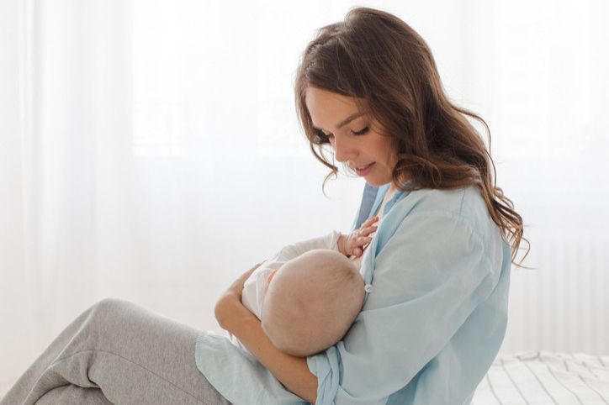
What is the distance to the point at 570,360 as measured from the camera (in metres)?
2.28

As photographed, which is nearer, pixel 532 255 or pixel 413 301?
pixel 413 301

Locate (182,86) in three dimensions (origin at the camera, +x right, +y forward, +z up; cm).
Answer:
(-49, 308, 47)

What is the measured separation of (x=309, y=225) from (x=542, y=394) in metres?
1.32

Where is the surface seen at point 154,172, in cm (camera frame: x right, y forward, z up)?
(-61, 313, 12)

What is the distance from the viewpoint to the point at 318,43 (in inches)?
58.7

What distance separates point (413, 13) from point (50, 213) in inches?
66.1

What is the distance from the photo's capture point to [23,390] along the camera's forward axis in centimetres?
150

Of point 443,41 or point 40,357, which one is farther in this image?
point 443,41

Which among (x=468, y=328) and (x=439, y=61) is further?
(x=439, y=61)

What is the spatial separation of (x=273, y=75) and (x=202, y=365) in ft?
6.11

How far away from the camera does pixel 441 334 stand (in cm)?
128

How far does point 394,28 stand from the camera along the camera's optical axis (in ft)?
4.69

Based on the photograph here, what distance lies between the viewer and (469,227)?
4.26ft

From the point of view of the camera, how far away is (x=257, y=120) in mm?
3066

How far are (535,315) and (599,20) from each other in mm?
1158

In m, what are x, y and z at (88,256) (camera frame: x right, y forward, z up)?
(-0.89, 3.17, -0.22)

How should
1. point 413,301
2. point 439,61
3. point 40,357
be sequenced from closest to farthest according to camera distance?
point 413,301
point 40,357
point 439,61

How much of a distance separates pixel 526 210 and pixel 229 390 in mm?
1940

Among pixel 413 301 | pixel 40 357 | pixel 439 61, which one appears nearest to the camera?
pixel 413 301

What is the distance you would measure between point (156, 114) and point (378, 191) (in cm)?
165

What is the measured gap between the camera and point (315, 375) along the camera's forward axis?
1.29 metres

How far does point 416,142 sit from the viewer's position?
4.61 feet
